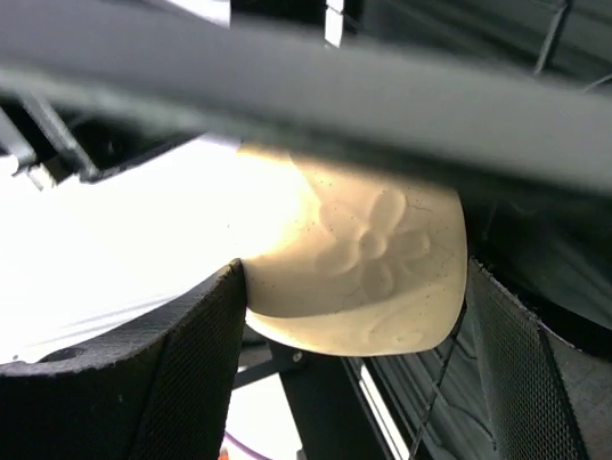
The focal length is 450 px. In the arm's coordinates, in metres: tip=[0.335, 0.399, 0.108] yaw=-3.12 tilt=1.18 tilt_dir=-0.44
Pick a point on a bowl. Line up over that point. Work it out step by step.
Bowl: at (366, 251)
Going straight down, the gripper lands at: (359, 255)
Error right in the image ≈ 0.014 m
Error up in the image ≈ 0.010 m
Image right, in the arm's axes = (cos(yaw), sin(yaw)) = (cos(-3.12), sin(-3.12)) = (-1.000, -0.022)
Image up, in the arm's axes = (-sin(yaw), cos(yaw)) = (0.022, -1.000)
Move = error right × image right + error up × image up = 0.014 × (-1.000, -0.022) + 0.010 × (0.022, -1.000) = (-0.014, -0.010) m
Goal = tip + move = (0.335, 0.399) + (-0.014, -0.010) = (0.321, 0.389) m
Distance to move = √((-0.014)² + (-0.010)²) = 0.017 m
Lined up before the move (within 0.02 m)? 0.017 < 0.02, so yes
